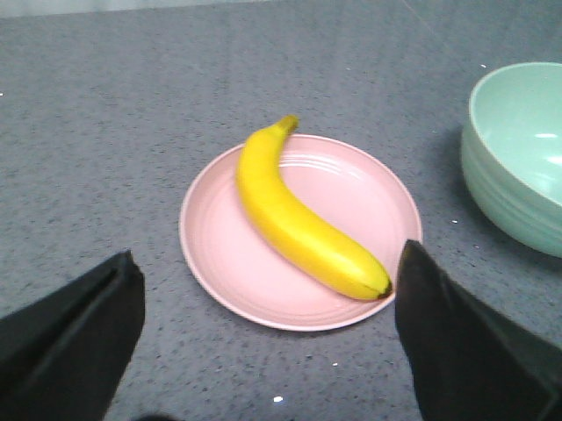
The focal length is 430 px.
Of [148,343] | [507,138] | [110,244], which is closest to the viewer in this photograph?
[148,343]

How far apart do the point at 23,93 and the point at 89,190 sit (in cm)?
17.7

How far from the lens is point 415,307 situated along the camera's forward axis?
10.4cm

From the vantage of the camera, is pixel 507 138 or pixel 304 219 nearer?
pixel 304 219

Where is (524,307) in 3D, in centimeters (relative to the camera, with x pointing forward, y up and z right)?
(33.8, -9.1, 18.9)

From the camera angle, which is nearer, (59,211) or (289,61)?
(59,211)

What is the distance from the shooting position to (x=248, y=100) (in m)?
0.496

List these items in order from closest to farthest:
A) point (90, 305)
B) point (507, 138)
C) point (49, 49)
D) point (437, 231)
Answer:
point (90, 305), point (437, 231), point (507, 138), point (49, 49)

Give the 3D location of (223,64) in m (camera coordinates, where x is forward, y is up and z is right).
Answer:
(0.541, 0.159, -0.073)

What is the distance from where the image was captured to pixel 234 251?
0.355 m

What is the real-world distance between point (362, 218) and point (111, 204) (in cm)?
22.4

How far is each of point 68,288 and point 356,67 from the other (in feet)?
1.707

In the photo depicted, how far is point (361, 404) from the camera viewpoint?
287mm

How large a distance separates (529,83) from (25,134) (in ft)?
1.621

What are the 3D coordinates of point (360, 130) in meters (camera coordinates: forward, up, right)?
(0.471, 0.067, 0.086)

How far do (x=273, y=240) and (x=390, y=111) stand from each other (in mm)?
243

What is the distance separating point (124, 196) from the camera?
39.2 centimetres

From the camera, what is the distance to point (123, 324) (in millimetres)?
96

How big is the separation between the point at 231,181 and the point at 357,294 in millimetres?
157

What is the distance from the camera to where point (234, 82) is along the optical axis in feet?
1.701

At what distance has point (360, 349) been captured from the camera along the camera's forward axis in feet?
1.021

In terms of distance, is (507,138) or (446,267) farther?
(507,138)

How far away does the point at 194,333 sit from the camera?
31.1 cm
